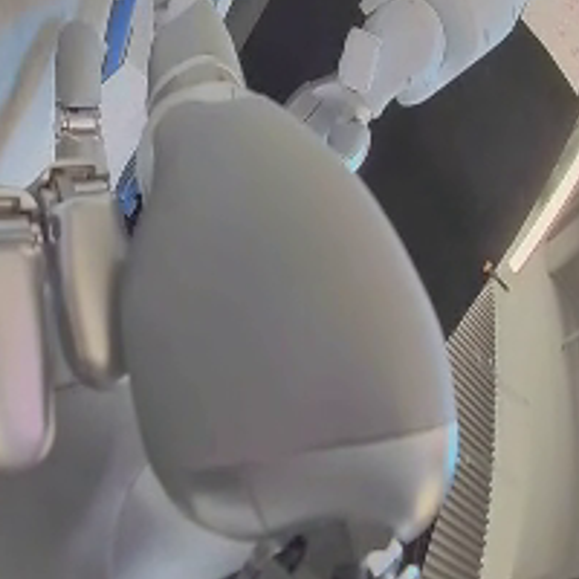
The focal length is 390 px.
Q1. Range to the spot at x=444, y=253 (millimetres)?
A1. 1241 millimetres

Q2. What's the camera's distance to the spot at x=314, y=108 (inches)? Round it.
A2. 16 inches

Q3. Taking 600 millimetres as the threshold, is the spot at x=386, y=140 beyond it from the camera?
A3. Yes

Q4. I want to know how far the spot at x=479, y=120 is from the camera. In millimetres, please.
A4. 1068 millimetres

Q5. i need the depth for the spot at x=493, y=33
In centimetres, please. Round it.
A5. 38 centimetres

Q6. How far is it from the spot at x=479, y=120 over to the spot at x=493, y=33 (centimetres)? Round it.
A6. 78 centimetres

